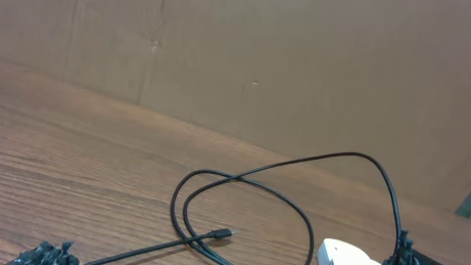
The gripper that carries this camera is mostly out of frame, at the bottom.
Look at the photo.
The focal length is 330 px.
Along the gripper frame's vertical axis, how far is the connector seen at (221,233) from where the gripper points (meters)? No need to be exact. Down 0.18 meters.
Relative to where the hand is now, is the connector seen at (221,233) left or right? Left.
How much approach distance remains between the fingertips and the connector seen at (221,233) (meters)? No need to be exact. 0.22 meters.
